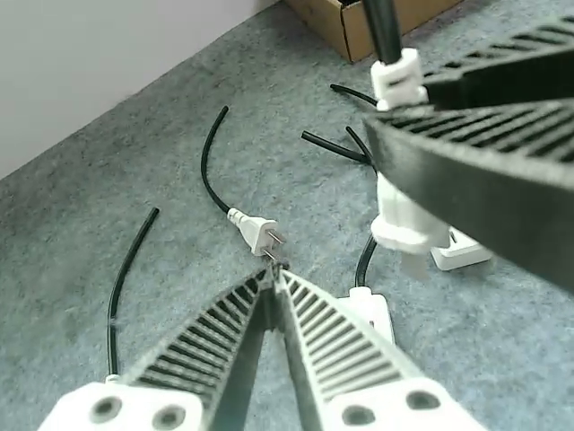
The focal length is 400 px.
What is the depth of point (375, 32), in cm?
7.2
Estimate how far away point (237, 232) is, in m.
0.28
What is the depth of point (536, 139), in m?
0.05
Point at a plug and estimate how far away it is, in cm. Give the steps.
Pixel: (260, 233)
Edge pixels: (250, 246), (259, 217)
Span in pixels = √((259 − 250)² + (246 − 217)²) = 30 px
Actual span ≈ 2.0 cm
Distance = focal length × actual span / span in pixels = 400 × 2.0 / 30 = 26.7 cm
